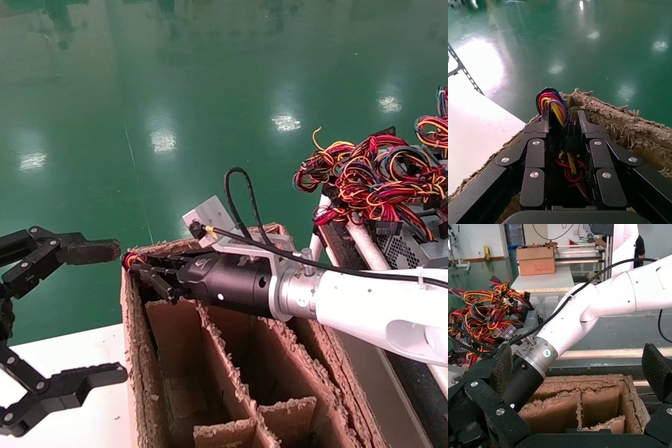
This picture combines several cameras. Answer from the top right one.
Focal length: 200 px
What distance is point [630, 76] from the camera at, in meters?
around 1.62 m
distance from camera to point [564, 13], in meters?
around 2.61 m
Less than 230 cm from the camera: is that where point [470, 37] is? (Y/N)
N
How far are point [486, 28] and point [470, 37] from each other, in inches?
around 10 in
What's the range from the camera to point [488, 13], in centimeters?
around 335 cm
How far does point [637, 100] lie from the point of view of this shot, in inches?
around 57 in
